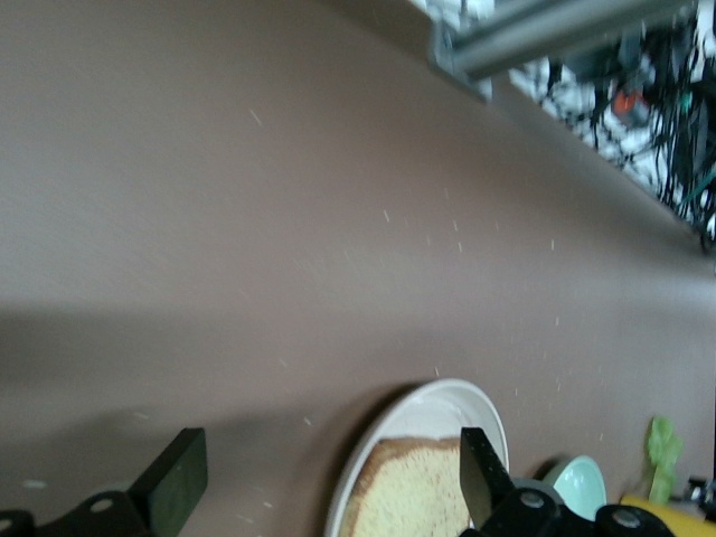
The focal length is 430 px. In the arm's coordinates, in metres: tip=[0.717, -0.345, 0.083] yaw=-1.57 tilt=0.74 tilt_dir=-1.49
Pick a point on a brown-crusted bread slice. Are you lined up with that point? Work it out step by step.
Brown-crusted bread slice: at (406, 495)
Where the gripper would land if lowered straight down: (226, 385)
Error right in the picture ≈ 0.124 m
Error up in the picture ≈ -0.101 m
Picture right, in the arm's axes = (cos(yaw), sin(yaw)) = (cos(-1.57), sin(-1.57)) = (0.001, -1.000)
Picture up, in the arm's axes = (-sin(yaw), cos(yaw)) = (1.000, 0.001)
Move = error right × picture right + error up × picture up = 0.124 × (0.001, -1.000) + (-0.101) × (1.000, 0.001) = (-0.101, -0.124) m
Goal = tip + move = (0.717, -0.345) + (-0.101, -0.124) = (0.616, -0.469) m
Length of the move = √((-0.101)² + (-0.124)²) = 0.160 m
Lined up (within 0.02 m)? 0.160 ≥ 0.02, so no
